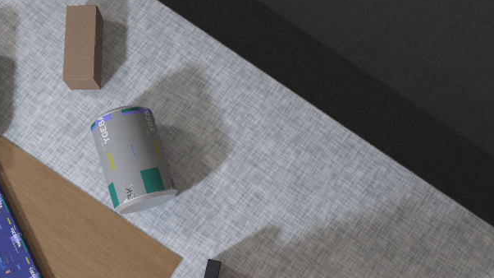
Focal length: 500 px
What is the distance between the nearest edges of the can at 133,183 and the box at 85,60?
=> Approx. 2.2 inches
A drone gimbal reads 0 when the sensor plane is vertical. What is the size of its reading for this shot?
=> Approx. 75°
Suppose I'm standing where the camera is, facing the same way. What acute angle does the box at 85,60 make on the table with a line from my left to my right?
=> Approx. 89°
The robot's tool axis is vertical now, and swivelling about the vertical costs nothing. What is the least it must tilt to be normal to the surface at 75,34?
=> Approx. 0°
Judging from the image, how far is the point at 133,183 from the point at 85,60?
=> Approx. 6.9 inches
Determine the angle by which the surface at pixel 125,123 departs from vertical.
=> Approx. 79°
